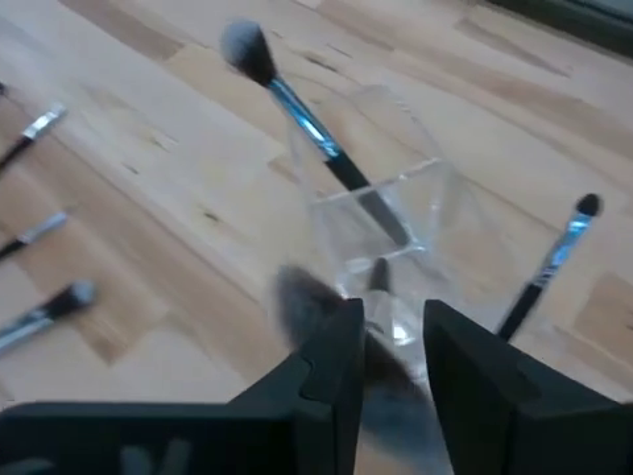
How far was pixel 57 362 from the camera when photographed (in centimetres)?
25.0

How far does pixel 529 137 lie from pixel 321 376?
0.277 m

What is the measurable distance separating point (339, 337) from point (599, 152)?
275 mm

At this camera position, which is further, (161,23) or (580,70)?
(161,23)

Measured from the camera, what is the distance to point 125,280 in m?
0.270

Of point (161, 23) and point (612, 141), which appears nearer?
point (612, 141)

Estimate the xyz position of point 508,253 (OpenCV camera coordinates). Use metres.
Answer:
(0.114, 0.010, 0.245)

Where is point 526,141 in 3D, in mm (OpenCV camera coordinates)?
(145, -66, 282)

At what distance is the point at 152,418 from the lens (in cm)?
3.7

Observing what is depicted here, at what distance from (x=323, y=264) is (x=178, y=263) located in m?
0.090

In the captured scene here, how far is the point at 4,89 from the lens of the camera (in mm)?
371

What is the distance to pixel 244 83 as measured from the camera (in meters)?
0.341

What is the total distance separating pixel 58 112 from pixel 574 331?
0.393m

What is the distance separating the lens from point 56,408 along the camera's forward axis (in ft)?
0.124

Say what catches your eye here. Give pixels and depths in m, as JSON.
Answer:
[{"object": "fluffy-tipped brush", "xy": [276, 90], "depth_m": 0.190}]

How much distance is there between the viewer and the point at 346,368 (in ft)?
0.226

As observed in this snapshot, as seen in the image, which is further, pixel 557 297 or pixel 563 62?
pixel 563 62

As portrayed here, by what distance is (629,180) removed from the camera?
0.844ft
